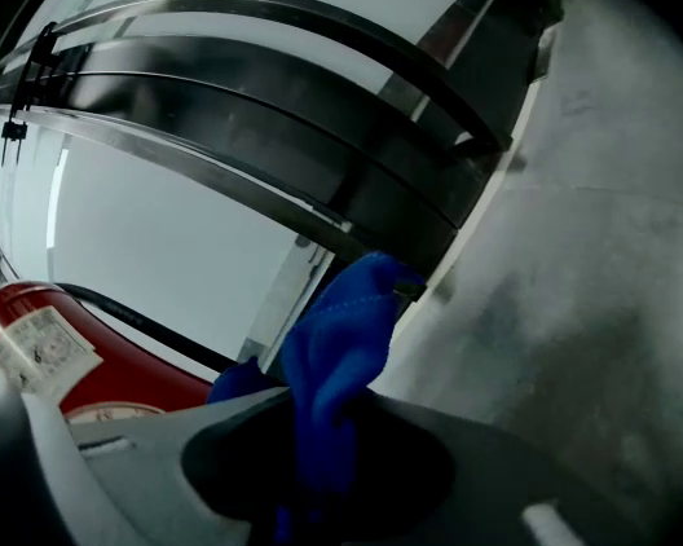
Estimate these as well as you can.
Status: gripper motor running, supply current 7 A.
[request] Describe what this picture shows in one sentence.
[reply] A wide, tilted view shows a crumpled blue cloth at the gripper, with a red labelled object on the left, dark panels behind and a grey surface on the right.
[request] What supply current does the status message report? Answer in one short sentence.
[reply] The reported supply current is 7 A.
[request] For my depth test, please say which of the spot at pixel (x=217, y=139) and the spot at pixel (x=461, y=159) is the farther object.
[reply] The spot at pixel (x=461, y=159)
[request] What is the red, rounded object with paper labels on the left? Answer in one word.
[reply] Extinguisher
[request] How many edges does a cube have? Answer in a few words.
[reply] Twelve edges
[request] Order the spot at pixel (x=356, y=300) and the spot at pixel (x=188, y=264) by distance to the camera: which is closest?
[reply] The spot at pixel (x=356, y=300)
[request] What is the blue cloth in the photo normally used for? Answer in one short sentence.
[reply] It is normally used for wiping and cleaning surfaces.
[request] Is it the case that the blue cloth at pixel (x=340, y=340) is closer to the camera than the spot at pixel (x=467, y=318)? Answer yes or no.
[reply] Yes
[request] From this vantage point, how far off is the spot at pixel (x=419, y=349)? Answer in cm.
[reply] 26.3 cm
